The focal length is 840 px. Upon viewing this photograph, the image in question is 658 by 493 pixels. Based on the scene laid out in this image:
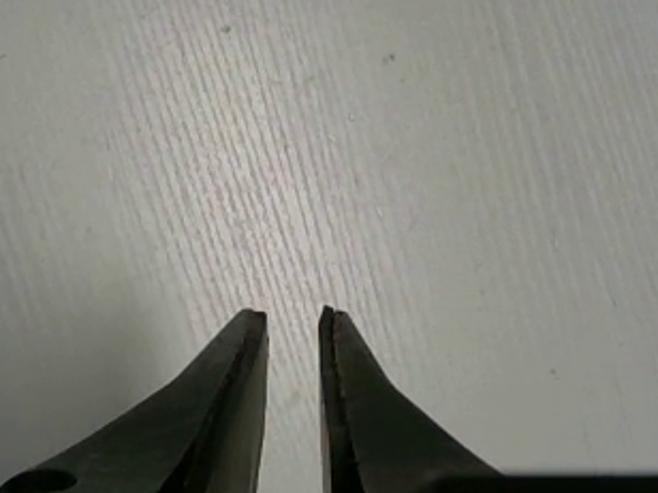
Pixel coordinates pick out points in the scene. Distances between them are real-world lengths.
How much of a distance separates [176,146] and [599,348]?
157mm

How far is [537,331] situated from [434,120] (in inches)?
3.10

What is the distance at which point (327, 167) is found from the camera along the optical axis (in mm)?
265

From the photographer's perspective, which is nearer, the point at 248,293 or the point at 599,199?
the point at 248,293

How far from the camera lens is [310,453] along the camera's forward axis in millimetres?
259

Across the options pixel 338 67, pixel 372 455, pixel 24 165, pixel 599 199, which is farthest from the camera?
pixel 599 199

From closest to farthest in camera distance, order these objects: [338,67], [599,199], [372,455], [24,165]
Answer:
1. [372,455]
2. [24,165]
3. [338,67]
4. [599,199]

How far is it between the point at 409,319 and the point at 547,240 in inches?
2.23

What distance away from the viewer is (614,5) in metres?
0.295

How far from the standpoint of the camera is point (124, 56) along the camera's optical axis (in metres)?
0.250

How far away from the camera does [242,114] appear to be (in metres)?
0.259

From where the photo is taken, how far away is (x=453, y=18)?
0.279 meters

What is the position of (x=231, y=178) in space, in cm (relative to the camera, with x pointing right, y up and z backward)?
(-3.0, 2.1, -25.7)

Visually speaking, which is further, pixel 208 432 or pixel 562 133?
pixel 562 133

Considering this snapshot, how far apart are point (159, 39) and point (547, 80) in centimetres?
13.1

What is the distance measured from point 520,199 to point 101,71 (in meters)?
0.141

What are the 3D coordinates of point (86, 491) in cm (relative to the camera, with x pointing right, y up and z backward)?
(-2.1, -2.1, -7.2)

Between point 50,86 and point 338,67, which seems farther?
point 338,67

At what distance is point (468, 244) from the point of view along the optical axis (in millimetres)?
276

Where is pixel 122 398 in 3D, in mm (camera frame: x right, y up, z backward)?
(-60, -44, -246)

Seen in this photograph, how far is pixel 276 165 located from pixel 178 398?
16.4 centimetres

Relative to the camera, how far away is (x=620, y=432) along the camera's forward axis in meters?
0.288

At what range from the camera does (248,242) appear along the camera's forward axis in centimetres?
25.7
